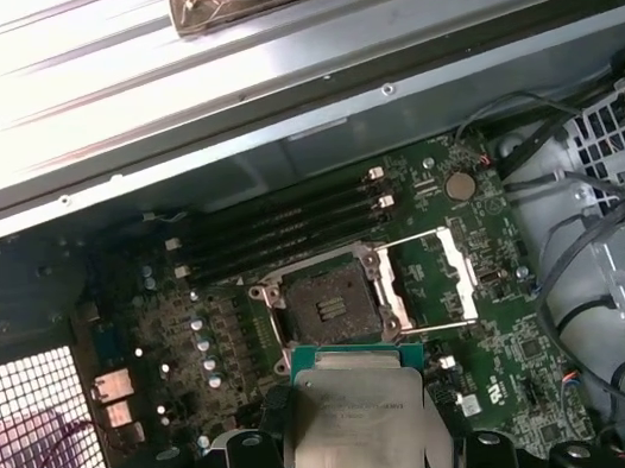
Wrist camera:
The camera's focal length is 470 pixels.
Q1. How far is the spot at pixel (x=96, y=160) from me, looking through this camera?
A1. 8 inches

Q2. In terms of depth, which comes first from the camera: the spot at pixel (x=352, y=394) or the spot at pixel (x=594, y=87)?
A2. the spot at pixel (x=352, y=394)

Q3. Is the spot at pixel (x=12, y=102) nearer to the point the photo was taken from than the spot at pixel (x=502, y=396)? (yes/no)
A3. no

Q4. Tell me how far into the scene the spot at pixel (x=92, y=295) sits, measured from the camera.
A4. 13 inches

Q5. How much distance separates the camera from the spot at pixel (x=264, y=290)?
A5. 13 inches

